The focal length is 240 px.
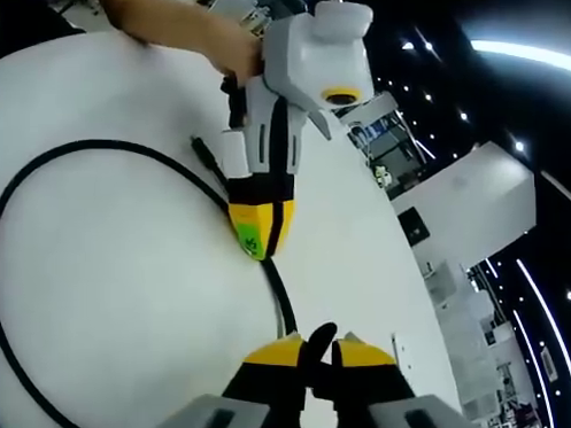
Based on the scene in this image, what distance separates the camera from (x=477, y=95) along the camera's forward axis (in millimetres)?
2362

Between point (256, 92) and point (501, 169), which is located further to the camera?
point (501, 169)

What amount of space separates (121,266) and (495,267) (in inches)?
252.81

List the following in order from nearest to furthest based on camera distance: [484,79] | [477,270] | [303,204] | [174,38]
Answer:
[174,38] → [303,204] → [484,79] → [477,270]

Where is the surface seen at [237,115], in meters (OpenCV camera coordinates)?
(-0.036, -0.070, 0.160)

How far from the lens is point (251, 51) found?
0.501 ft

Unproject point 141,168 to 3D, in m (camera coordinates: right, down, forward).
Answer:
(-0.099, -0.032, 0.143)

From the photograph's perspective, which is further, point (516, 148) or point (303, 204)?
point (516, 148)

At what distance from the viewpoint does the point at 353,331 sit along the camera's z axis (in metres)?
0.24

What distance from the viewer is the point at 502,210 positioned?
6.911 ft

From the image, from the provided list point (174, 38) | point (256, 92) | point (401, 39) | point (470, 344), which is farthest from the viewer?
point (401, 39)

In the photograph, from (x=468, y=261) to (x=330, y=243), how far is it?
3.27 metres

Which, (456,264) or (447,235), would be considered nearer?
(456,264)

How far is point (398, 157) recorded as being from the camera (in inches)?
219.48

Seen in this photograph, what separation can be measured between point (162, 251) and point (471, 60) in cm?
373.5

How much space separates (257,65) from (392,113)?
6607 mm

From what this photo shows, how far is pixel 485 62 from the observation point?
5.808 ft

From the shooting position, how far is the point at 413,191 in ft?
9.70

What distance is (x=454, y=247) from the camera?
2.45 meters

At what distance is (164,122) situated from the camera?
0.600ft

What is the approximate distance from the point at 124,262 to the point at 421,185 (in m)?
3.44

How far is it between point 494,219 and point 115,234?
3.40 meters

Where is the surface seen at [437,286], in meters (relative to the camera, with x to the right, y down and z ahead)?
(1.538, 0.747, 2.051)
